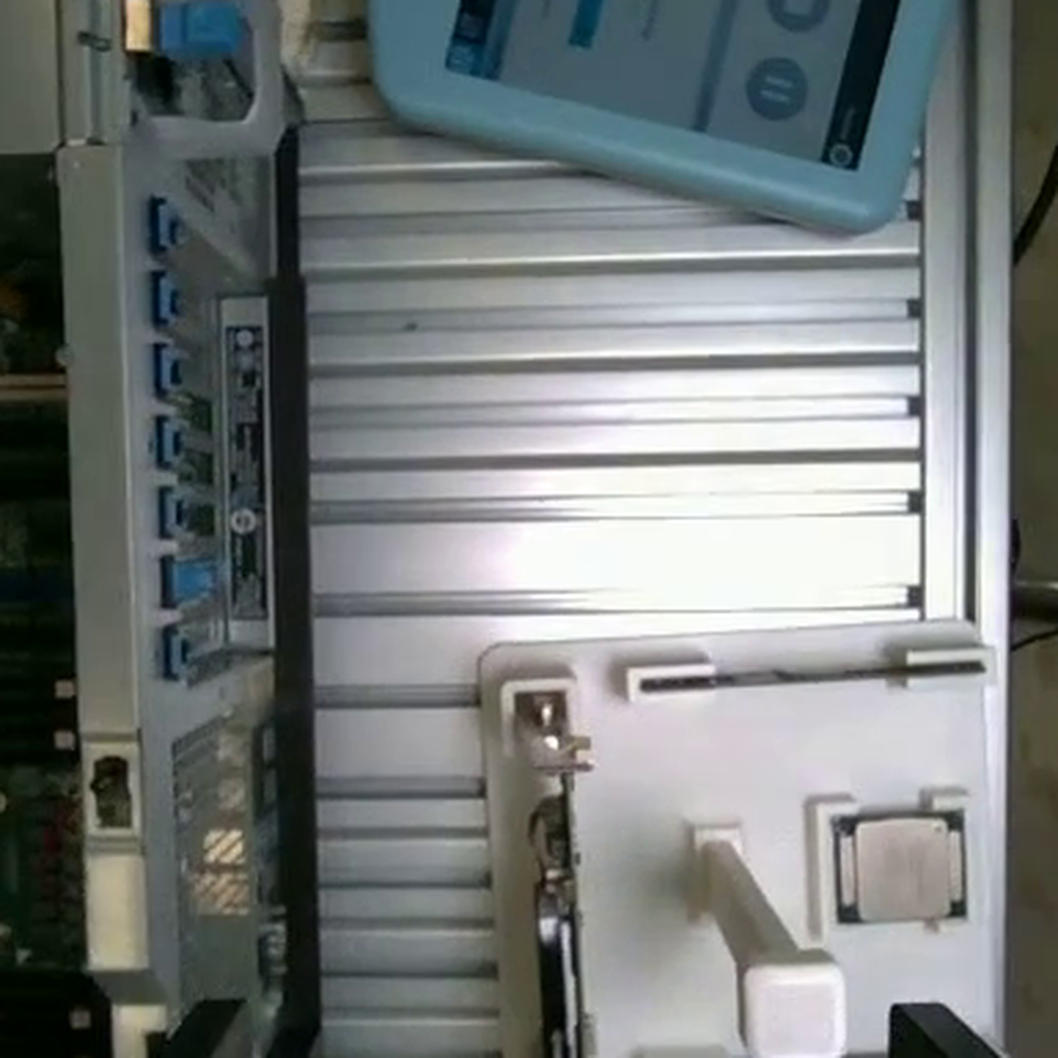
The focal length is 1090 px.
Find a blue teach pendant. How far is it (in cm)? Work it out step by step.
Location: (655, 37)
Edges: (377, 81), (930, 81)
Size in pixels = 930 - 377 = 553 px
Physical size ≈ 21.0 cm
Depth = focal length * physical size / size in pixels = 1090 * 21.0 / 553 = 41.4 cm
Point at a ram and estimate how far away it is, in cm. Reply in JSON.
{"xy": [820, 671], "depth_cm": 44.4}
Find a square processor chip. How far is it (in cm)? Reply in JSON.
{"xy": [897, 867], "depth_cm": 43.7}
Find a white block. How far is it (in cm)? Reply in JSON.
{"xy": [776, 982], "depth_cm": 31.1}
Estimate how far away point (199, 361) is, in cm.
41.5
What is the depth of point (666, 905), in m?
0.451
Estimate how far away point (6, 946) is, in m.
0.453
